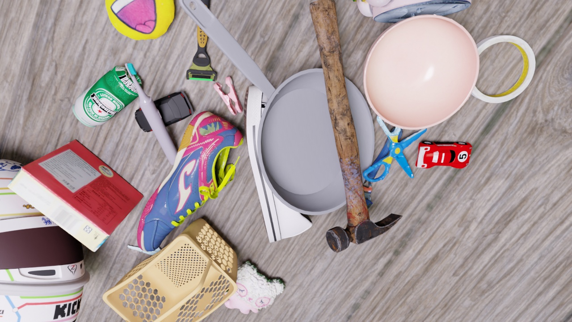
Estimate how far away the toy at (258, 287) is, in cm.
72.4
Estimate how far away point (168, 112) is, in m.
0.603
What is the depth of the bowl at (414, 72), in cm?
55.8
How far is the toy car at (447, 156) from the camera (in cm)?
62.2
